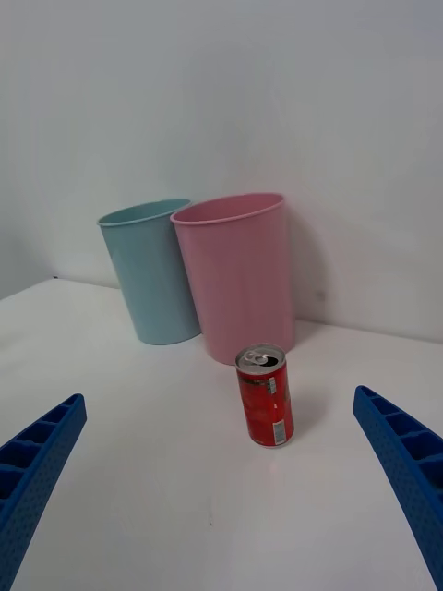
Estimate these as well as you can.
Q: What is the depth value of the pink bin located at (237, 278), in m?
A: 0.483
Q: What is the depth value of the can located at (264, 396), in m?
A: 0.361
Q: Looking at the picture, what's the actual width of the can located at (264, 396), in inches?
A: 2.0
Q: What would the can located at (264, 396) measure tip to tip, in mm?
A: 112
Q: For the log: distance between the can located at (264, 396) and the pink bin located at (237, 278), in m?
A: 0.175
